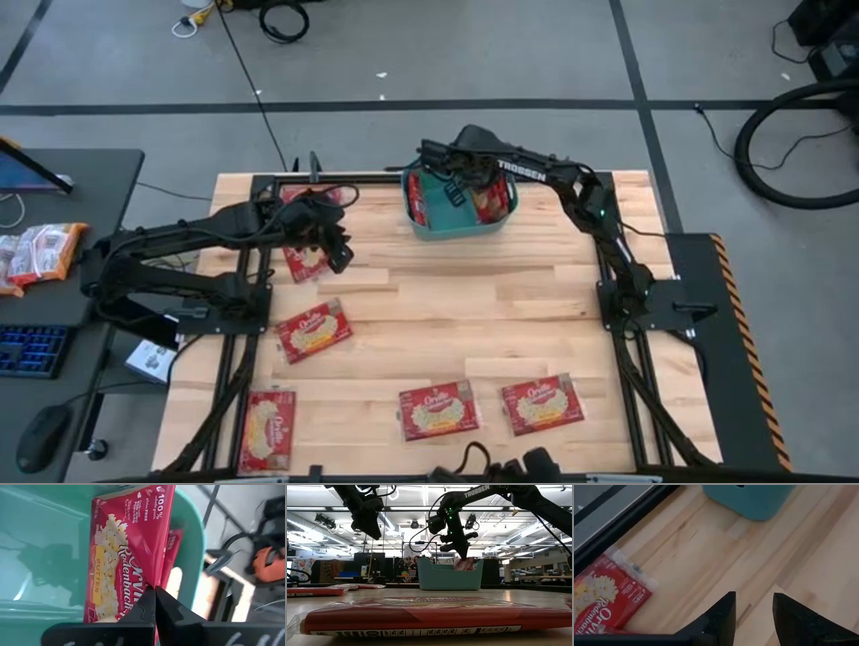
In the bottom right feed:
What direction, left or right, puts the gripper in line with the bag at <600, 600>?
For the bag at <600, 600>, it's left.
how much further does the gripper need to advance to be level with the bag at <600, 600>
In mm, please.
133 mm along the approach axis.
